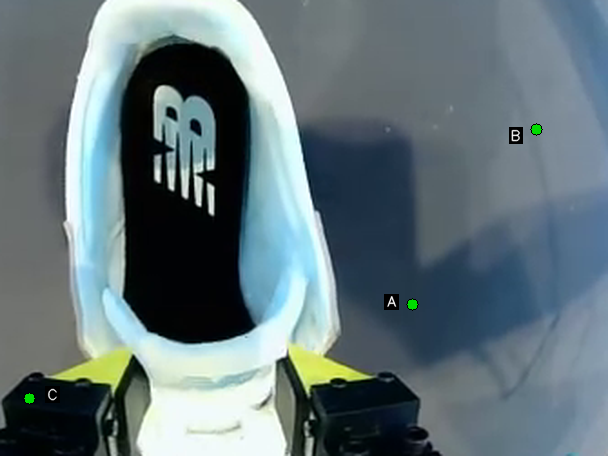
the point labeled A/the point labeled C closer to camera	point labeled C
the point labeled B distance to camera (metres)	0.261
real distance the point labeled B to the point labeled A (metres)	0.169
